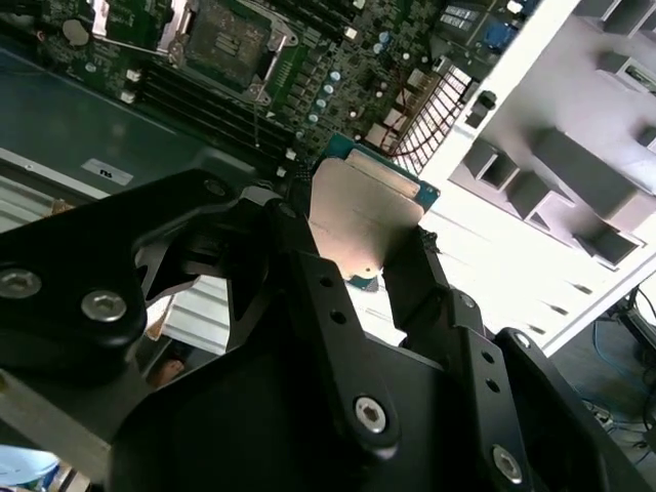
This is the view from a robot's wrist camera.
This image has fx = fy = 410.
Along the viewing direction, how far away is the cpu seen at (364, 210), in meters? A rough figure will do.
Approximately 0.15 m
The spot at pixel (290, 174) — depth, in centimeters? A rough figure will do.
Approximately 39 cm
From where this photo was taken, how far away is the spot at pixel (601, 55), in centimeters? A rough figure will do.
Approximately 35 cm
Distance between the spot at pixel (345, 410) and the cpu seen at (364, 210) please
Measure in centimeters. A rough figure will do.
Approximately 9 cm
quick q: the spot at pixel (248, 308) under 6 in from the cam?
Yes
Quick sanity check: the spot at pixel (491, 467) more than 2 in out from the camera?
Yes
